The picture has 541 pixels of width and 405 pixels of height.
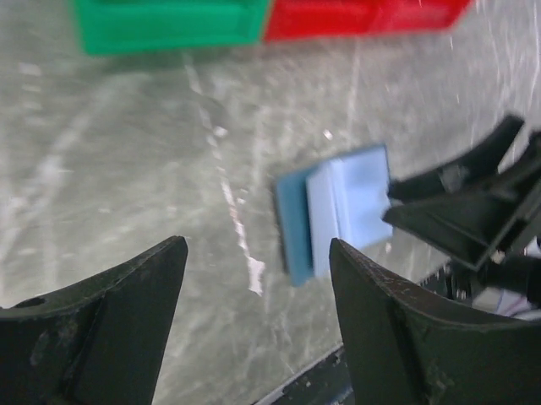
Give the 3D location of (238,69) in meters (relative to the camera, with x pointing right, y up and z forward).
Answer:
(-0.025, 0.111, 0.270)

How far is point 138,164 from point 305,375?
273mm

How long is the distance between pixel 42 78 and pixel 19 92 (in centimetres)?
1.5

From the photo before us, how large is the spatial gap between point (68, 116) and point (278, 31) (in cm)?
15.9

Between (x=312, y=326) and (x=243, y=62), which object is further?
(x=312, y=326)

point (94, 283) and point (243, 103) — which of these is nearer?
point (94, 283)

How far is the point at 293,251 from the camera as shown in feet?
1.014

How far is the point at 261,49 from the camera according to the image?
278 mm

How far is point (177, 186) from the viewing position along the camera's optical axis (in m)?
0.257

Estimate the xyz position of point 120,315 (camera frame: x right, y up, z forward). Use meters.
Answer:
(-0.041, -0.030, 0.090)

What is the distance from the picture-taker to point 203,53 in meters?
0.254

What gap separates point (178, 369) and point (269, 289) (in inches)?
4.05

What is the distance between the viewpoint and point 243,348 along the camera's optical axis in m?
0.307

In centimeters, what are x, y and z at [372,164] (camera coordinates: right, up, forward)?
(10.6, 4.1, 34.2)

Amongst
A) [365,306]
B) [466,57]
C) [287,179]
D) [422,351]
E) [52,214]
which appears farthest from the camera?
[466,57]

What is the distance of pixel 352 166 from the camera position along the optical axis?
33.0 centimetres

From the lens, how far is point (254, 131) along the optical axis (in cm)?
28.4

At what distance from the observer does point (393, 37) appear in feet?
1.161

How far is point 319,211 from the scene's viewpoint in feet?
1.037

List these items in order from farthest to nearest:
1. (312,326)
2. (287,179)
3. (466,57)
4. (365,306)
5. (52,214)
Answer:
1. (466,57)
2. (312,326)
3. (287,179)
4. (52,214)
5. (365,306)

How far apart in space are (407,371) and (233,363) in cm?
25.7

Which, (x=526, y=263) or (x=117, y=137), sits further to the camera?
(x=526, y=263)

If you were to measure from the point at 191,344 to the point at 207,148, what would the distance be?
0.165 meters
